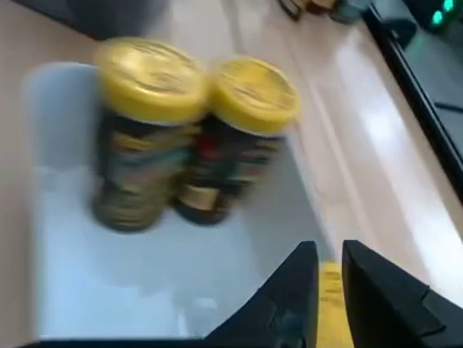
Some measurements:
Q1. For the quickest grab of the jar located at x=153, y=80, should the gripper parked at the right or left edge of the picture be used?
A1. Left

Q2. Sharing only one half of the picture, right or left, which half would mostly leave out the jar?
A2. Right

